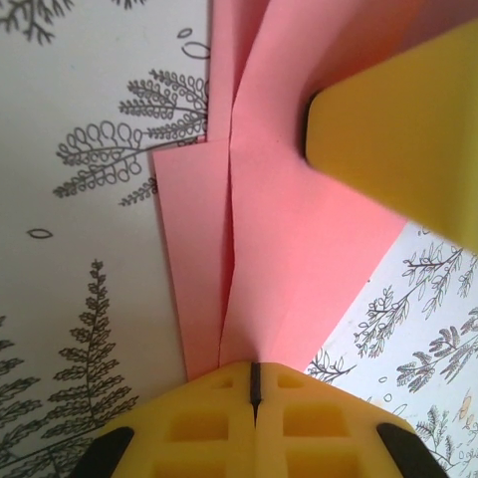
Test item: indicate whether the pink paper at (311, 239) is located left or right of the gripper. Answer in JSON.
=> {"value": "right"}
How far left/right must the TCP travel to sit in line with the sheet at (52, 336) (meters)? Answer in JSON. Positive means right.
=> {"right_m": -0.03}
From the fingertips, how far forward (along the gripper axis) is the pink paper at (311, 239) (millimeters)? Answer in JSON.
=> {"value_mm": 15}
